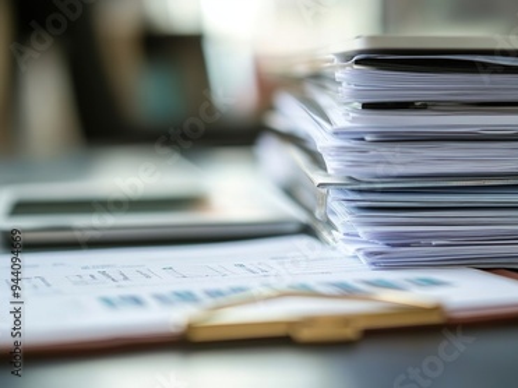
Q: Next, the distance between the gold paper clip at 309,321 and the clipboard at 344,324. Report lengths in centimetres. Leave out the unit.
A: 1.4
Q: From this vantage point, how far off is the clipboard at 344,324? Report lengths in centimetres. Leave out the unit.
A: 52.7
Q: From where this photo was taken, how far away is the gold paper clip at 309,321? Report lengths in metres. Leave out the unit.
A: 0.525
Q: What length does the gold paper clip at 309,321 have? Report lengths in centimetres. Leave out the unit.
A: 9.9
